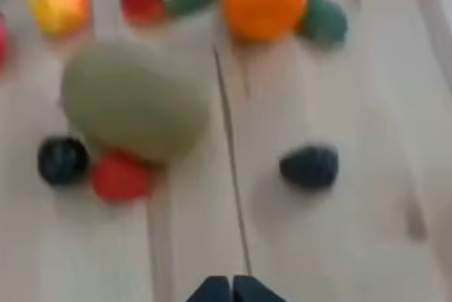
If this photo were cropped to just its left half, would most of the dark berry at x=309, y=167 survive the crop?
A. yes
B. no
B.
To keep a napkin apart from the dark berry at x=309, y=167, which side of the photo, left or right, should it be placed on?
A. right
B. left
B.
